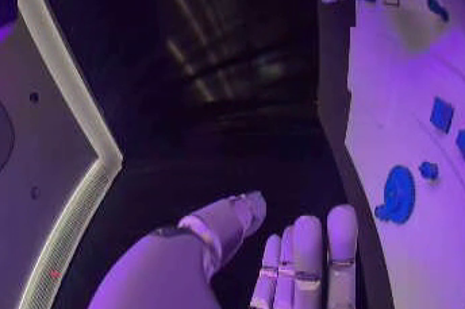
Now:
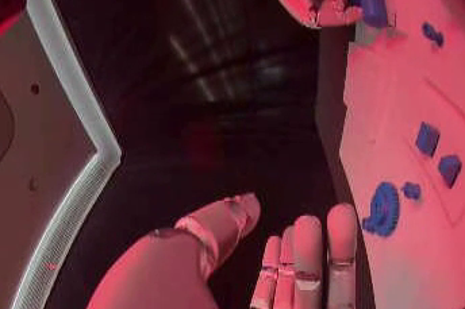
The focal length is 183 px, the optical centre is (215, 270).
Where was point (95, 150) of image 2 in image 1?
[96, 156]
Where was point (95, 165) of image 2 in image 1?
[96, 171]
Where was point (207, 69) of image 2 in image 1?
[205, 70]
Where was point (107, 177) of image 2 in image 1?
[109, 183]
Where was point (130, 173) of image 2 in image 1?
[131, 178]
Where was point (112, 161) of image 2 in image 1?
[114, 167]
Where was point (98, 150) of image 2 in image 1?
[99, 156]
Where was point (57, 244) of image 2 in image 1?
[60, 252]
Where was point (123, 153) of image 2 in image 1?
[124, 158]
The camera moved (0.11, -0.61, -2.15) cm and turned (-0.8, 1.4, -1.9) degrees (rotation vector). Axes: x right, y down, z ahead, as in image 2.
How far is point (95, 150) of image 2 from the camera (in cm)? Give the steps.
In image 1: (96, 156)
Lens distortion: too large to triangulate
Depth by eye ≈ 130.5 cm
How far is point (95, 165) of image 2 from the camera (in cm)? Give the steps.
In image 1: (96, 171)
Lens distortion: too large to triangulate
Depth by eye ≈ 132.1 cm
